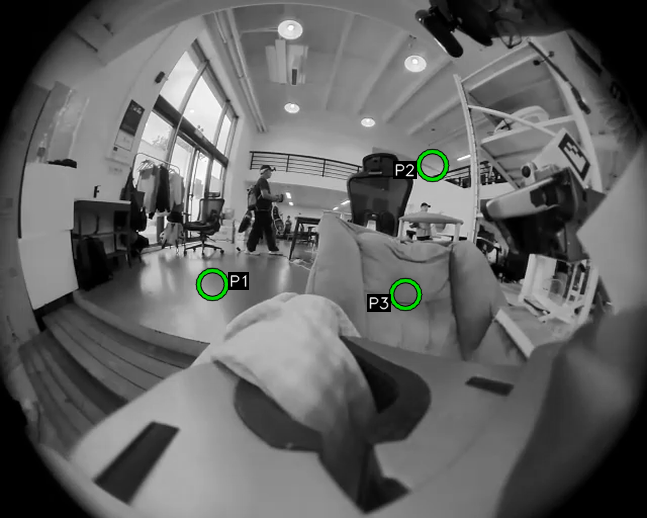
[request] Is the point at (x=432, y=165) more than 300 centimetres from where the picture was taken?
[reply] yes
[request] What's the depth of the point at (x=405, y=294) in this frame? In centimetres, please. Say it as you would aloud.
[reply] forty-four centimetres
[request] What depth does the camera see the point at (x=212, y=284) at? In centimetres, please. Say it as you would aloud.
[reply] one hundred seventeen centimetres
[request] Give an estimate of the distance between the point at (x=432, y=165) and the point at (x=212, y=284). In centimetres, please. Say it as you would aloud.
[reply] nine hundred fifty-two centimetres
